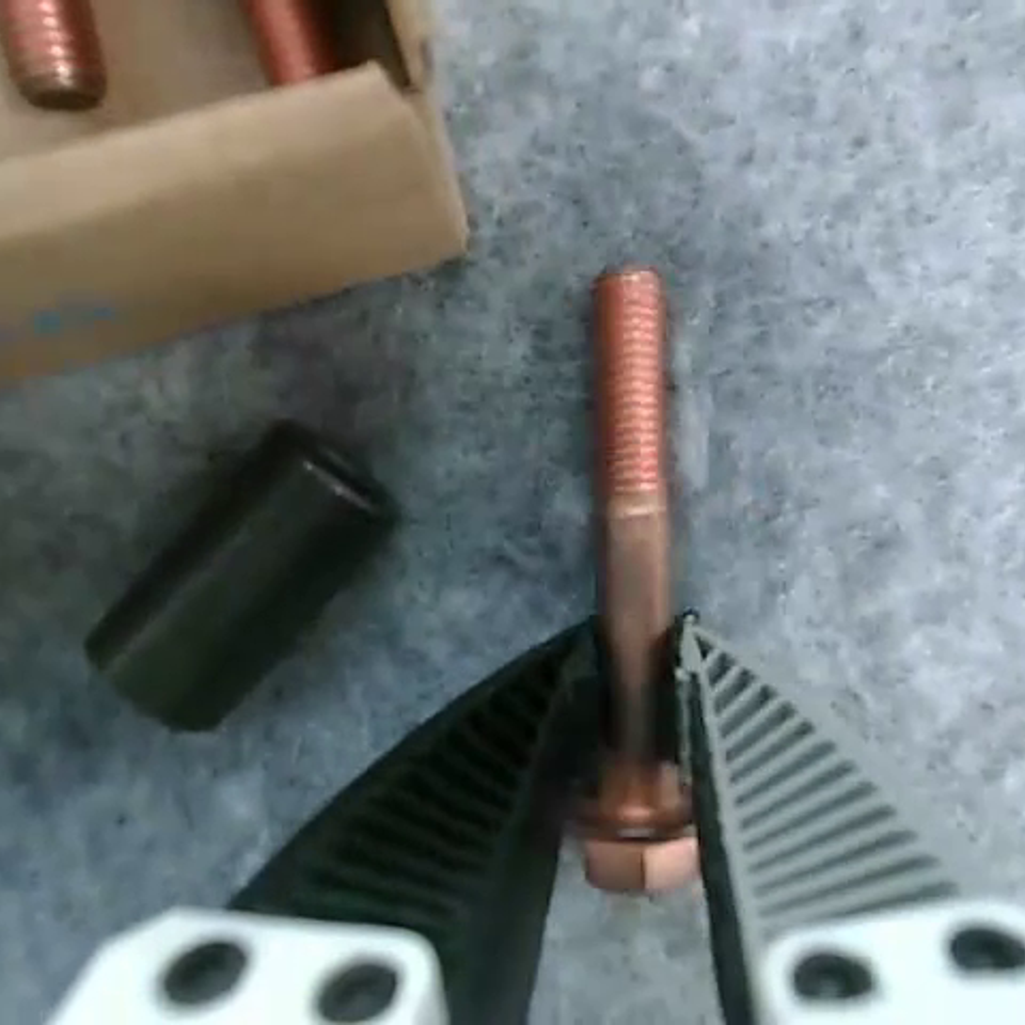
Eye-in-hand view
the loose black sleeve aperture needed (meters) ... 0.018
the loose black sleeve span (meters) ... 0.036
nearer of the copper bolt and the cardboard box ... cardboard box
